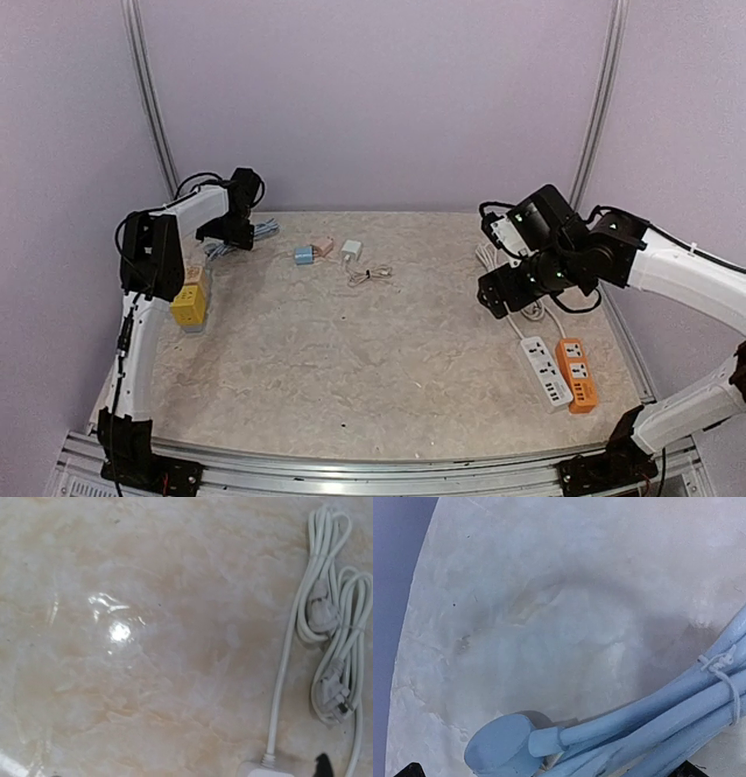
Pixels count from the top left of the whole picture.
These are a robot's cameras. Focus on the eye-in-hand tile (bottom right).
| the point at (450, 759)/the point at (638, 683) farther from lens | the point at (450, 759) |
| the point at (394, 724) z-depth | 19.9 centimeters |
| farther from camera (the blue plug at (500, 749) vs the point at (452, 583)) | the point at (452, 583) |
| the point at (626, 507) distance from lens | 13.3 centimeters |
